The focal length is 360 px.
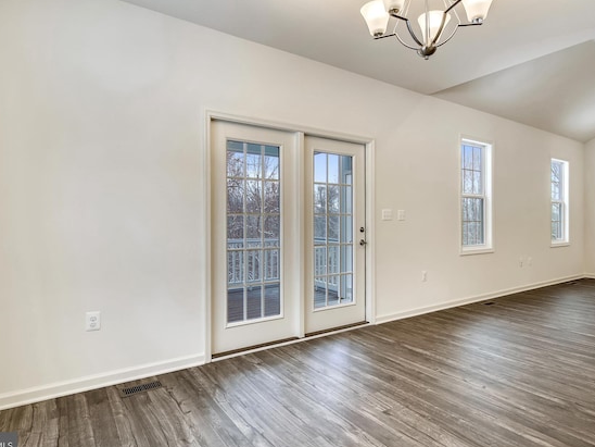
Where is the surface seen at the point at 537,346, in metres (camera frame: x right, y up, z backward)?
(2.16, -1.10, -3.27)

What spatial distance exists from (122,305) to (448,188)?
3.96 m

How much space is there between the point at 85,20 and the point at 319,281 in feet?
9.27

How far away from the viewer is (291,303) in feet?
11.1

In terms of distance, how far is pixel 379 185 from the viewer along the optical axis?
3.96 meters

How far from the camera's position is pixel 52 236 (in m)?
2.28

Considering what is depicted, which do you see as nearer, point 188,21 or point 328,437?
point 328,437

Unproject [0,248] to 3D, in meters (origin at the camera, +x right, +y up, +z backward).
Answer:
(-1.81, -0.15, -2.14)

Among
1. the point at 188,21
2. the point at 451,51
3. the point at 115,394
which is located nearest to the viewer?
the point at 115,394

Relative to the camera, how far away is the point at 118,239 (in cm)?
250

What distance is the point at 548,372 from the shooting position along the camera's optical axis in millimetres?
2708

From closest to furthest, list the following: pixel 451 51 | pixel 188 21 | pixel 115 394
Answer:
pixel 115 394 < pixel 188 21 < pixel 451 51

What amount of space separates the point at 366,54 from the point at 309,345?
2711 millimetres

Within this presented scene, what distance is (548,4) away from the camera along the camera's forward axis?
8.44 ft

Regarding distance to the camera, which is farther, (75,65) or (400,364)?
(400,364)

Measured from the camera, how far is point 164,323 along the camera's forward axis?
268cm

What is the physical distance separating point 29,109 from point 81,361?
167 cm

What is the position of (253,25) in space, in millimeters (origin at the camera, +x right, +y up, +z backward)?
(-348, 1555, -2821)

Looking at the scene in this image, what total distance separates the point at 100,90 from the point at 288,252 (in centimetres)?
196

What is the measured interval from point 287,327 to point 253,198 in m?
1.26

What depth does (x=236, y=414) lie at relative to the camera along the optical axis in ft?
6.86

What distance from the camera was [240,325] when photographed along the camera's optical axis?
3.09 metres

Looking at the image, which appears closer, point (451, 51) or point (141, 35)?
point (141, 35)
